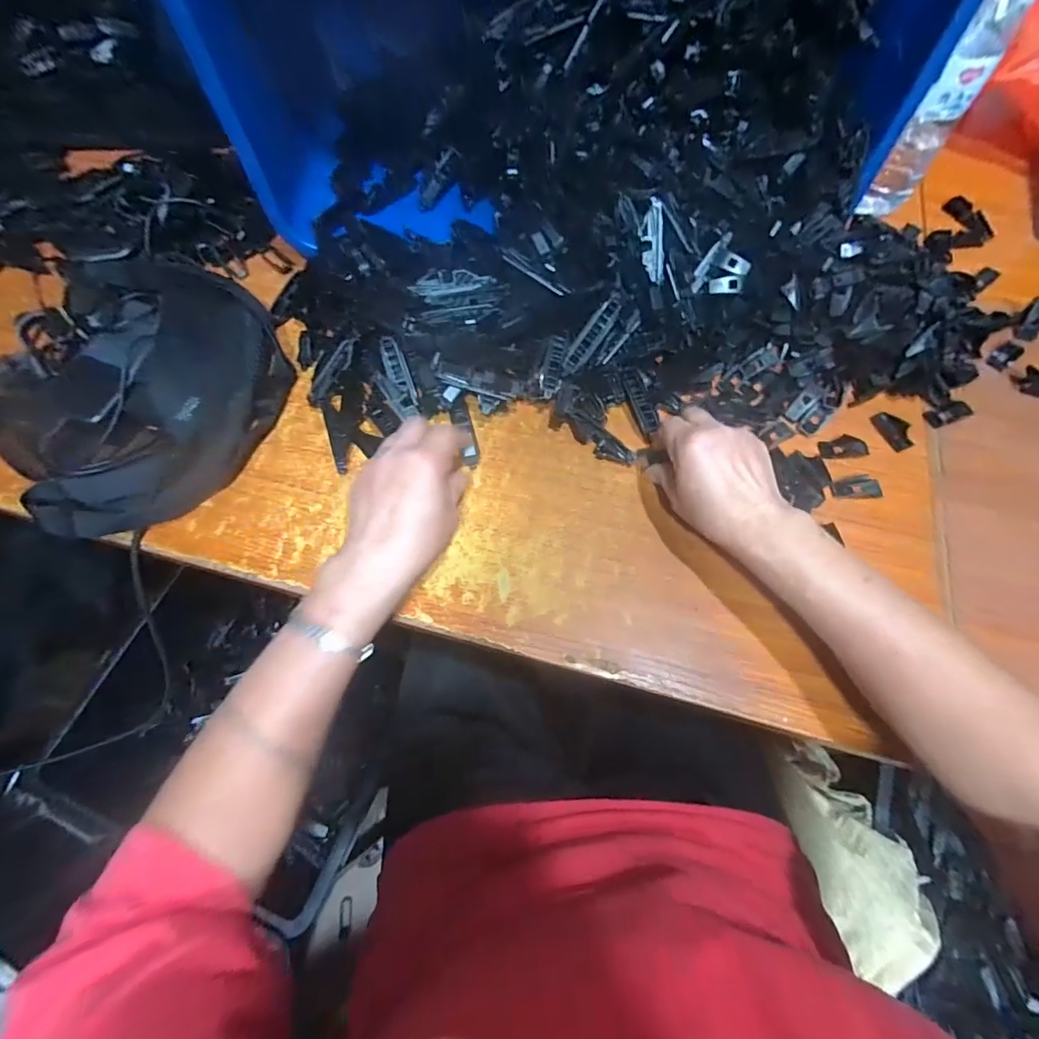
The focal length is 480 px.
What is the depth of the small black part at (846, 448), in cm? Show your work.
Edge pixels: (817, 449), (867, 445)
True size ~ 4.6 cm
Size in the image = sqrt((867 - 817)**2 + (449 - 445)**2) = 50 px
Depth = focal length * true size / size in the image = 480 * 4.6 / 50 = 44.2 cm
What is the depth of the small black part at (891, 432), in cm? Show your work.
Edge pixels: (879, 412), (909, 448)
True size ~ 4.4 cm
Size in the image = sqrt((909 - 879)**2 + (448 - 412)**2) = 47 px
Depth = focal length * true size / size in the image = 480 * 4.4 / 47 = 44.9 cm
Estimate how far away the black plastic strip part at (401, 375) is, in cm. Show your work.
Edge pixels: (385, 336), (409, 405)
True size ~ 6.9 cm
Size in the image = sqrt((409 - 385)**2 + (405 - 336)**2) = 73 px
Depth = focal length * true size / size in the image = 480 * 6.9 / 73 = 45.4 cm
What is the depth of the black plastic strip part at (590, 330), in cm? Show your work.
Edge pixels: (622, 297), (563, 375)
True size ~ 8.9 cm
Size in the image = sqrt((622 - 563)**2 + (375 - 297)**2) = 98 px
Depth = focal length * true size / size in the image = 480 * 8.9 / 98 = 43.6 cm
